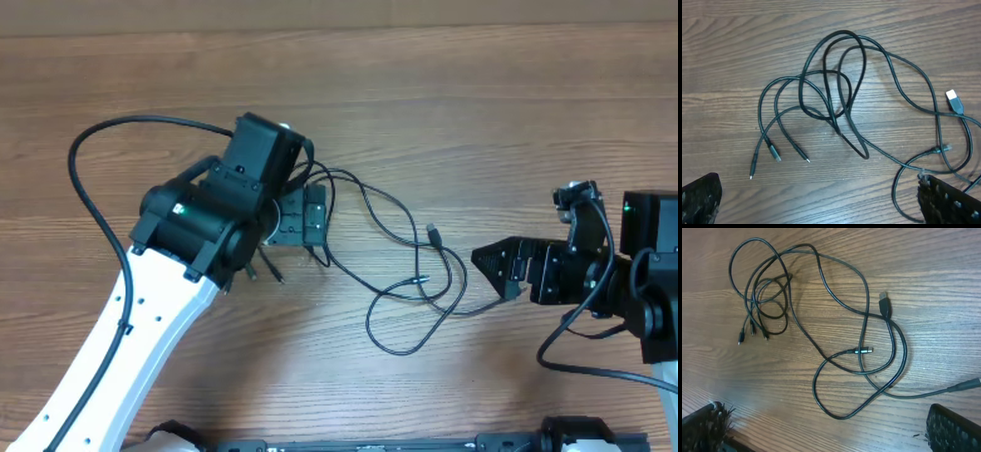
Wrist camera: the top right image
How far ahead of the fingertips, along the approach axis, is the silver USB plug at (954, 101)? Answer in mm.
About 237mm along the axis.
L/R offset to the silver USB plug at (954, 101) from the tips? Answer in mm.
About 221mm right, I think.
